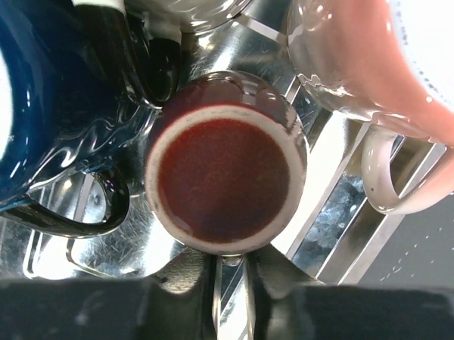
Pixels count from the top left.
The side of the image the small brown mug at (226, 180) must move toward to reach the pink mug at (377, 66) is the right.
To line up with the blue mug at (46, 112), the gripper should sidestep left.
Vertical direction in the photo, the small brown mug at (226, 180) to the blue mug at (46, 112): up.
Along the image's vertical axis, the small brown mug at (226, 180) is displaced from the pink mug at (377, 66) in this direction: down.
